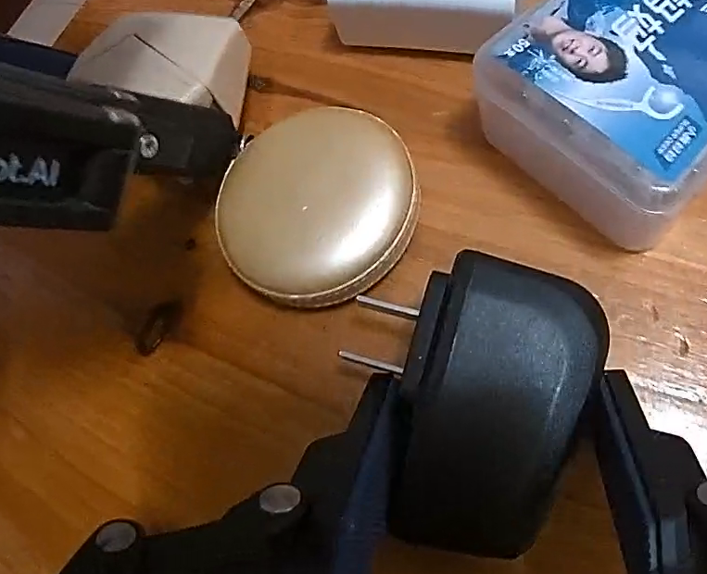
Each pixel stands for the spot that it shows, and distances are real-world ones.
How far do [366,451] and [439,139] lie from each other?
90 mm

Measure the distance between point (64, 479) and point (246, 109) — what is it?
124mm

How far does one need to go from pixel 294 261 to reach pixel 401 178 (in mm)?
31

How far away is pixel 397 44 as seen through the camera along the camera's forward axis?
157mm

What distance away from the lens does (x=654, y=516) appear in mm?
67

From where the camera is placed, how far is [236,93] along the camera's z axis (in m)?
0.146

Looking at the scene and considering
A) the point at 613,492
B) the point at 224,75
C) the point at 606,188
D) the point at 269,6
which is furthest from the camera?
the point at 269,6

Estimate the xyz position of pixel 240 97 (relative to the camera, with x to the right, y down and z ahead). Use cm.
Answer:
(-3.2, -5.0, 14.8)

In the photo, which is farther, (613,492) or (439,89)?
(439,89)

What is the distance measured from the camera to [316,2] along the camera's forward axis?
0.586 ft

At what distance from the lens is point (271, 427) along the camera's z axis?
0.136 metres

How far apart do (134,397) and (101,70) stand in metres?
0.089

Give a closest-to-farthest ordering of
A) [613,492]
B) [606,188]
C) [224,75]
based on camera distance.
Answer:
[613,492] < [606,188] < [224,75]

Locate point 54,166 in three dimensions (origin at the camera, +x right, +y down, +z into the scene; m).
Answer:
(-0.046, -0.017, 0.077)

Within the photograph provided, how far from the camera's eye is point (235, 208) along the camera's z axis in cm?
14.0

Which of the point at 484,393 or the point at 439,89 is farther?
the point at 439,89

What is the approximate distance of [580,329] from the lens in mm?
96

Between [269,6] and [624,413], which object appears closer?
[624,413]

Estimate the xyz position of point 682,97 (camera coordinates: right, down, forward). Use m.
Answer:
(0.067, -0.040, 0.100)

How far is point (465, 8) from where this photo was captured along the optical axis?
5.26 inches

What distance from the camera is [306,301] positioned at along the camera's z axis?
135 millimetres

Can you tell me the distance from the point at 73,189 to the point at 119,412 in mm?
89

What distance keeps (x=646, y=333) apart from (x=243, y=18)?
0.165 metres
